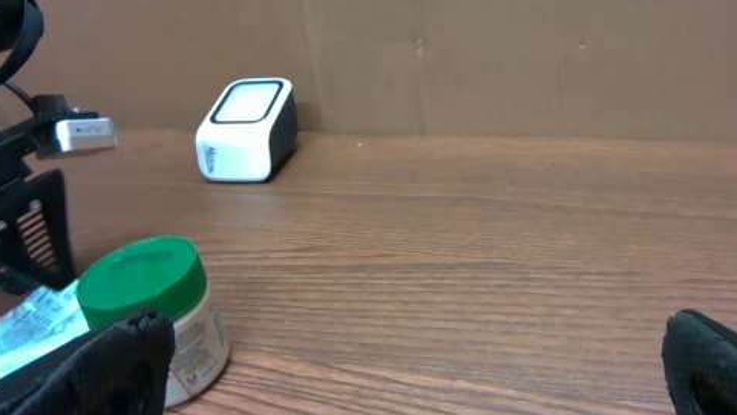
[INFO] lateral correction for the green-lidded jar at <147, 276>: Left.
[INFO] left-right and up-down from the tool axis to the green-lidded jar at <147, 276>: 16.3 cm left, 11.4 cm down.
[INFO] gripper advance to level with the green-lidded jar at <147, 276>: 15.7 cm.
